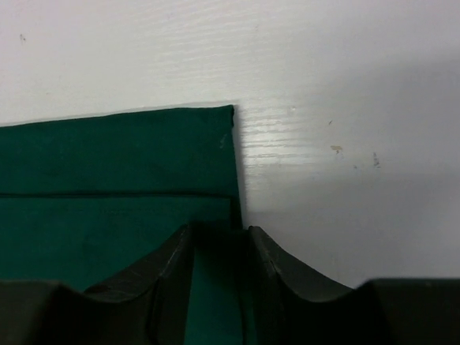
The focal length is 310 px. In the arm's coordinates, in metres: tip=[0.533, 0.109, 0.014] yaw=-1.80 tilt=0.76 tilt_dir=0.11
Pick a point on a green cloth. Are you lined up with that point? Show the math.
Green cloth: at (72, 196)
Spot straight below the gripper: (215, 227)
Offset right in the picture ≈ -0.082 m
Offset up in the picture ≈ 0.010 m
Picture right, in the arm's axes = (cos(yaw), sin(yaw)) = (cos(-1.80), sin(-1.80)) = (-0.227, -0.974)
Picture up, in the arm's axes = (-sin(yaw), cos(yaw)) = (0.974, -0.227)
Move = offset right * picture right + offset up * picture up = -0.082 * (-0.227, -0.974) + 0.010 * (0.974, -0.227) = (0.028, 0.078) m
Target = tip + move = (0.533, 0.109) + (0.028, 0.078) = (0.561, 0.187) m
Distance to move = sqrt(0.028^2 + 0.078^2) = 0.083 m
Lined up (within 0.02 m)? 0.083 >= 0.02, so no
